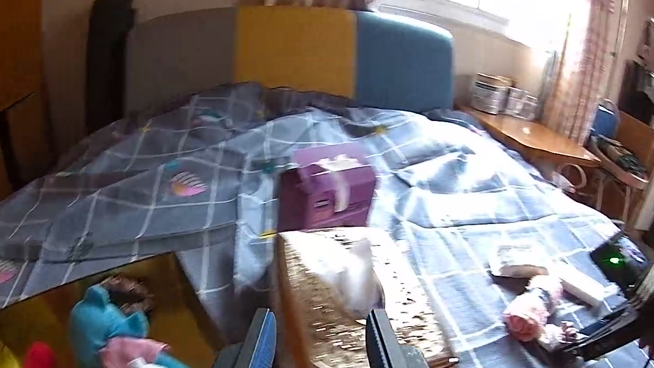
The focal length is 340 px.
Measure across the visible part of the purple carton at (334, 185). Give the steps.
Actual size: about 11.1 cm
Edge pixels: (279, 189), (375, 183)
Size in the image = sqrt((375 - 279)^2 + (189 - 183)^2) = 96 px
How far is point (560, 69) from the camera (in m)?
1.233
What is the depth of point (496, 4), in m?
1.220
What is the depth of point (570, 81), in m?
1.200
